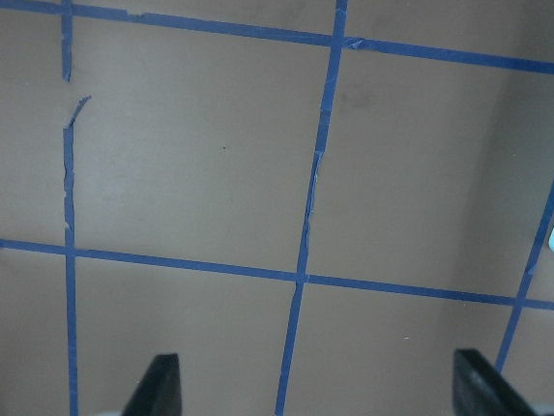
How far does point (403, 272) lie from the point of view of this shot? 47cm
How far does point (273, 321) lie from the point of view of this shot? 50cm
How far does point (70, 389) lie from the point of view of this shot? 54cm
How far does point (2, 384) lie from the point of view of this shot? 54cm
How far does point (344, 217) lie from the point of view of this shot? 46cm
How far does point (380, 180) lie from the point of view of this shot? 44cm
